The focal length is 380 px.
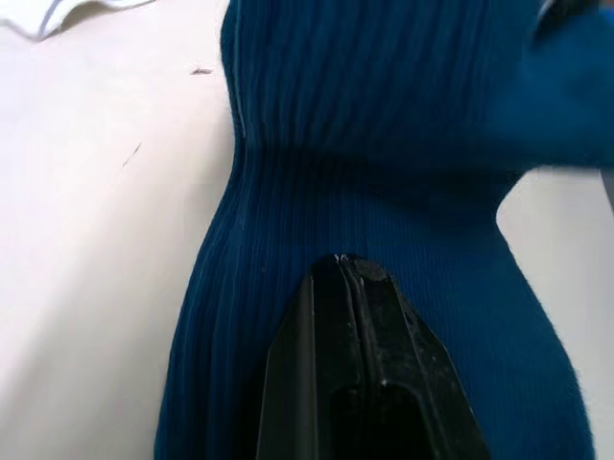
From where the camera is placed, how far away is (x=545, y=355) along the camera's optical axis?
3.79 inches

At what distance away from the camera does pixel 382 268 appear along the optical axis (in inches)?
3.09

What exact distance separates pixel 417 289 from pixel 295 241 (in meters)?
0.035

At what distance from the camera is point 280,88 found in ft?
0.251

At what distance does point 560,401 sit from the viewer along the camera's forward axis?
8.9cm

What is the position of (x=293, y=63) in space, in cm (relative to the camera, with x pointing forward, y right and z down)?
(7.1, -0.3, -3.1)

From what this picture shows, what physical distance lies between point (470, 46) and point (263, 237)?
0.059 meters

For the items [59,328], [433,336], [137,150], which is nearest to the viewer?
[433,336]

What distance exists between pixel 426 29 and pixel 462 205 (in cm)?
6.4

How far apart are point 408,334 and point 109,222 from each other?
97mm

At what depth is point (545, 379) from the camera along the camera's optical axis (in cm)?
9.1

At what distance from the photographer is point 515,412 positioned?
0.085 meters

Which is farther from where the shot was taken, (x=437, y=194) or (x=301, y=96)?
(x=437, y=194)

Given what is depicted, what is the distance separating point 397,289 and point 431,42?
1.80 inches

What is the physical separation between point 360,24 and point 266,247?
51 mm

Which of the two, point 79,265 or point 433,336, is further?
point 79,265

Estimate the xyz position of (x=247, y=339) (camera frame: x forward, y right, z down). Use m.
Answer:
(0.078, -0.012, 0.023)

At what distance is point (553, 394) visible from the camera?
89 millimetres

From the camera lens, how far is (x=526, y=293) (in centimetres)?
11.2

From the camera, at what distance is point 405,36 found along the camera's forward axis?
0.216ft

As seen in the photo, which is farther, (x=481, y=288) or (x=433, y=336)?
(x=481, y=288)

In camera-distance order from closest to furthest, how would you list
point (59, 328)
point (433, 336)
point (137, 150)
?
point (433, 336) < point (59, 328) < point (137, 150)

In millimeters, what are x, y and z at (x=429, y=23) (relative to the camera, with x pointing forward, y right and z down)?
(65, 21, -36)
